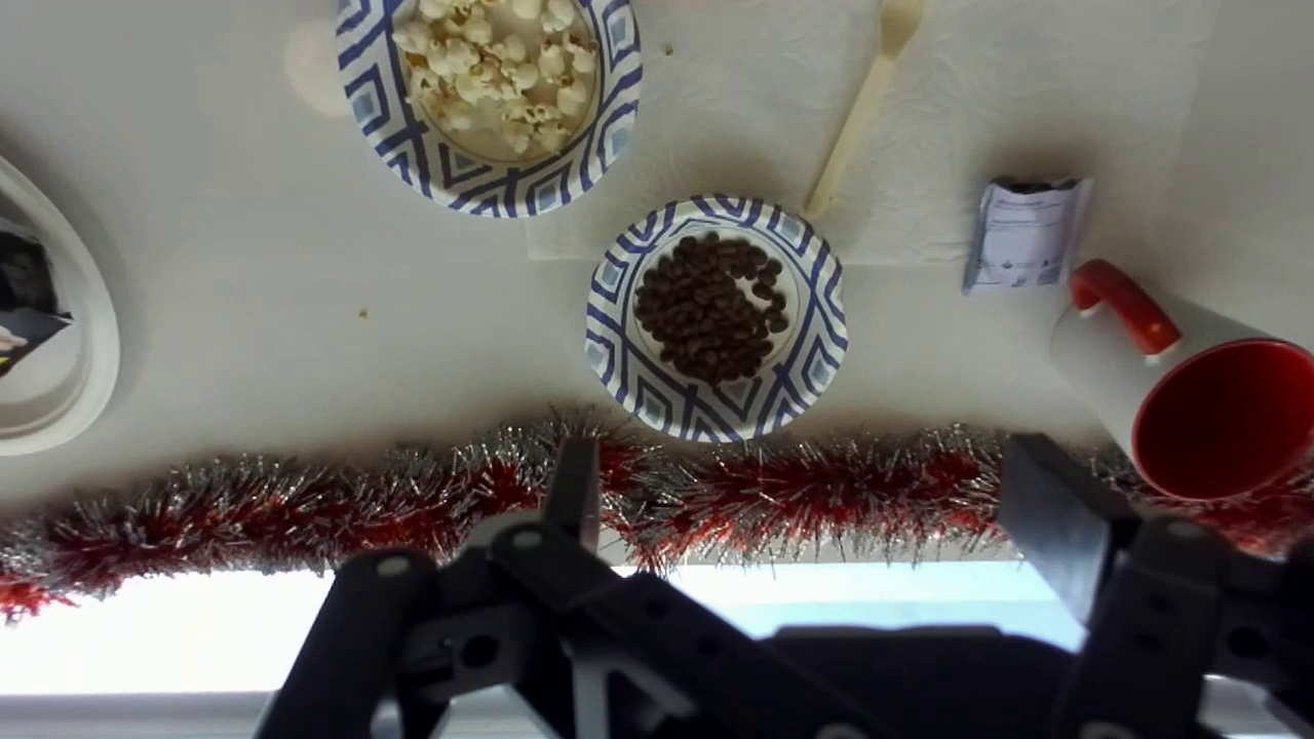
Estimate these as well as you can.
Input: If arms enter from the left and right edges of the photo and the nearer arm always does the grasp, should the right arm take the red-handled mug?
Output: yes
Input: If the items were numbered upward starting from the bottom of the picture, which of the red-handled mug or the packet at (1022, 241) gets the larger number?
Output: the packet
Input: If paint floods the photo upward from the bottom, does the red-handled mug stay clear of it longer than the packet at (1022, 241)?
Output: no
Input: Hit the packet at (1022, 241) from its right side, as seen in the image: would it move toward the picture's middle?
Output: yes
